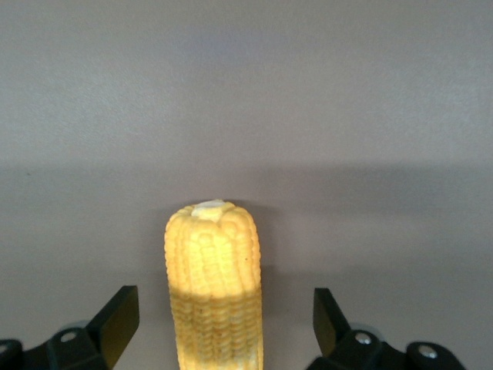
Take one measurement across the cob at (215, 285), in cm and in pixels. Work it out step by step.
Physical span ≈ 4.7 cm
Edges: (168, 287), (260, 284)
Apparent span = √((260 − 168)² + (287 − 284)²) = 92 px
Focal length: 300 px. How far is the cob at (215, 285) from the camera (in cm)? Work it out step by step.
Depth = focal length × physical span / apparent span = 300 × 4.7 / 92 = 15.3 cm
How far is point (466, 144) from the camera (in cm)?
16.9
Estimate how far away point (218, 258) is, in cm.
14.1
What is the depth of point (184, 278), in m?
0.144
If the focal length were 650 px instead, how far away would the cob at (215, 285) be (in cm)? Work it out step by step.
Depth = focal length × physical span / apparent span = 650 × 4.7 / 92 = 33.2 cm
